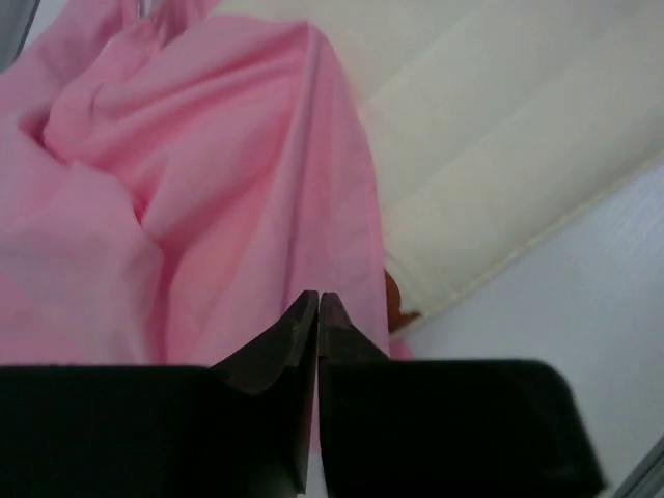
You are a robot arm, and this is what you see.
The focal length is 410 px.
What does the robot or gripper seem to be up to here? It seems to be handling or reaching for a piece of fabric.
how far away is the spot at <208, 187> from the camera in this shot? 28.0 cm or so.
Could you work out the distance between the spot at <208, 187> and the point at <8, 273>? Close to 17.4 cm.
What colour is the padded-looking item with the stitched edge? Cream or off-white
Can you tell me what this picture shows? A dark gripper is in front of a rumpled pink cloth, which lies beside a cream padded-looking item on a pale grey surface.
